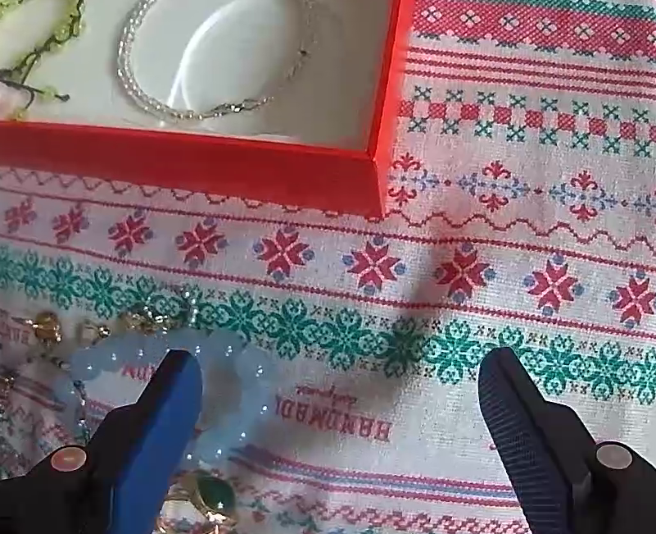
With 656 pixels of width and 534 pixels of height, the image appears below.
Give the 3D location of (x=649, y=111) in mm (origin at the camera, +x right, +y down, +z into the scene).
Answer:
(111, -52, 142)

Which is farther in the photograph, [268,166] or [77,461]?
[268,166]

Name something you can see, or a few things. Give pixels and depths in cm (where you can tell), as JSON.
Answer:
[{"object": "patterned cloth", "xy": [625, 109], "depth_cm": 14.5}, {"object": "light blue bead bracelet", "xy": [241, 389]}, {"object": "clear bead bracelet", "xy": [217, 35]}, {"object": "green bead bracelet", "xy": [33, 25]}, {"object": "red box", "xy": [192, 162]}, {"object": "green stone", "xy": [199, 508], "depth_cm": 14.7}]

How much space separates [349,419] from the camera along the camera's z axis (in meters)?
0.14

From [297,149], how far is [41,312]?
126 mm

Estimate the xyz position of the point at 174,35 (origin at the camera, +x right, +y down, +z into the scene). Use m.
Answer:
(-0.049, -0.072, 0.141)

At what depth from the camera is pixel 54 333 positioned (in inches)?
6.60

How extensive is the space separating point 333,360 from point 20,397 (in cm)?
12.4

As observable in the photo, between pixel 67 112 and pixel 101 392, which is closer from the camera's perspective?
pixel 67 112

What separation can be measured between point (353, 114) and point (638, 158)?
9.7 centimetres

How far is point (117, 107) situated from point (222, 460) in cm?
11.6

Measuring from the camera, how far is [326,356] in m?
0.15

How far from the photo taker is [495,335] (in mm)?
144

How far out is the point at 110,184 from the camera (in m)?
0.17

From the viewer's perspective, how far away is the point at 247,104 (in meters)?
0.13

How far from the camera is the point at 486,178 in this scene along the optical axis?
0.16m

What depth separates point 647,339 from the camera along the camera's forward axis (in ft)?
0.45

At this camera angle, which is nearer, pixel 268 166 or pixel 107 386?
pixel 268 166
